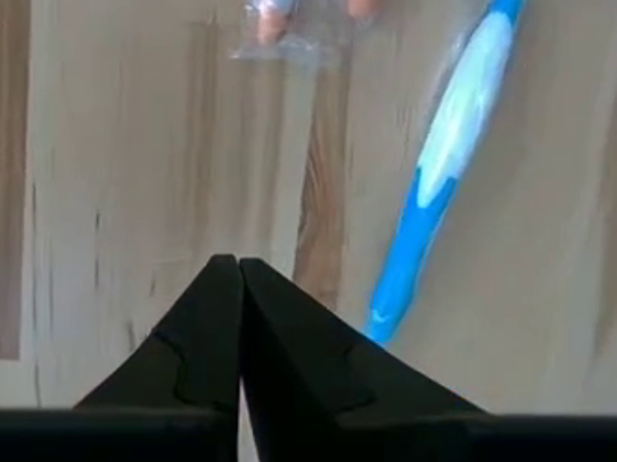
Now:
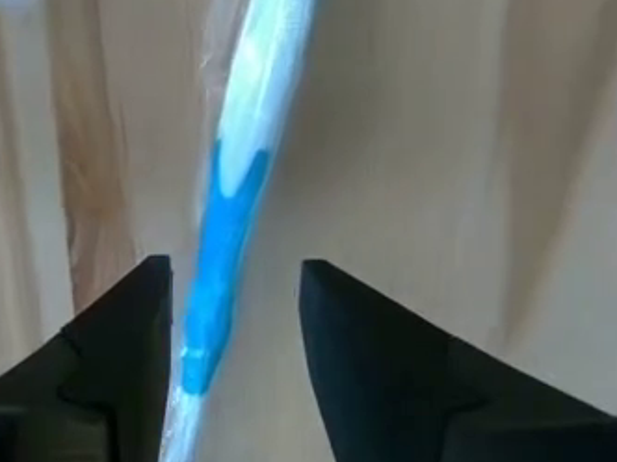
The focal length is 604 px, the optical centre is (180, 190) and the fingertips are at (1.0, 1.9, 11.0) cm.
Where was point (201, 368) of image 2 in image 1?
[383, 330]
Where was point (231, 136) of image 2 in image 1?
[429, 166]
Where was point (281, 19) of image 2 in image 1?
[473, 97]
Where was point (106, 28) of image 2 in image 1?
[354, 88]
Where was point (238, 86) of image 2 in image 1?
[438, 135]
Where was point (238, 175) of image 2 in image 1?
[433, 193]
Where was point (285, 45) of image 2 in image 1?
[473, 113]
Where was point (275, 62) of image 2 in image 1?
[465, 124]
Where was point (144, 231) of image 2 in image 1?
[353, 226]
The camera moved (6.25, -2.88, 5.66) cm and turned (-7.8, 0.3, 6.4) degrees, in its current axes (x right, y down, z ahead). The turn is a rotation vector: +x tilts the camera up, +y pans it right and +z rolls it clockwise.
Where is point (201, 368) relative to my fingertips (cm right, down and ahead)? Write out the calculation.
Match in image 1: (383, 330)
Lens distortion: small
Corrected for the turn = (383, 330) rotated by (7.8, -0.3, -6.4) degrees = (385, 223)
Parallax in x = 385 - 201 = 184 px
Pixels from centre = 385 - 180 = 205 px
Depth = (focal length × move right - pixels from centre × move ahead) / parallax = (604 × 6.25 - 205 × 5.66) / 184 = (3775 - 1160.3) / 184 = 2614.7 / 184 = 14.2 cm
Right of the camera = (x - centre x) × depth / focal length = (201 - 180) × 14.2 / 604 = 0.5 cm
Down from the camera = (y - centre y) × depth / focal length = (368 - 190) × 14.2 / 604 = 4.2 cm
From the fingertips = (right, down, depth) - fingertips = (0.5, 4.2, 14.2) - (1.0, 1.9, 11.0) = (-0.5, 2.3, 3.2) cm
If I closed now, would that point be between the fingertips? no
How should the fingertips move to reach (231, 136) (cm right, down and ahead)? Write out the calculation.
Match in image 1: (429, 166)
Lens distortion: small
Corrected for the turn = (429, 166) rotated by (7.8, -0.3, -6.4) degrees = (421, 55)
Parallax in x = 421 - 231 = 190 px
Pixels from centre = 421 - 180 = 241 px
Depth = (focal length × move right - pixels from centre × move ahead) / parallax = (604 × 6.25 - 241 × 5.66) / 190 = (3775 - 1364.06) / 190 = 2410.94 / 190 = 12.7 cm
Right of the camera = (x - centre x) × depth / focal length = (231 - 180) × 12.7 / 604 = 1.1 cm
Down from the camera = (y - centre y) × depth / focal length = (136 - 190) × 12.7 / 604 = -1.1 cm
From the fingertips = (right, down, depth) - fingertips = (1.1, -1.1, 12.7) - (1.0, 1.9, 11.0) = (0.1, -3.0, 1.7) cm
If I closed now, would that point be between the fingertips? no
